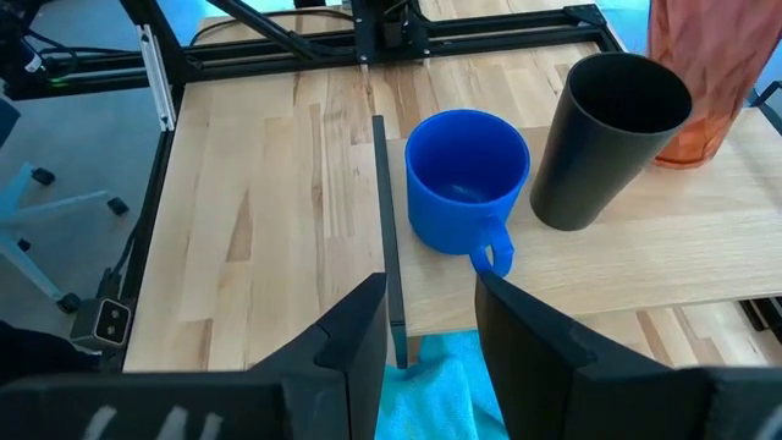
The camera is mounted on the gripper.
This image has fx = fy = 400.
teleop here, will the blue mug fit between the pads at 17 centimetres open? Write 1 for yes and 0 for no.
1
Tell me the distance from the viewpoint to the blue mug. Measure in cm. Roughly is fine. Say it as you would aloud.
Thirty-two centimetres.
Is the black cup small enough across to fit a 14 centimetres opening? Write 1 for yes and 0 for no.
1
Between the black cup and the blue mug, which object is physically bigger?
The black cup.
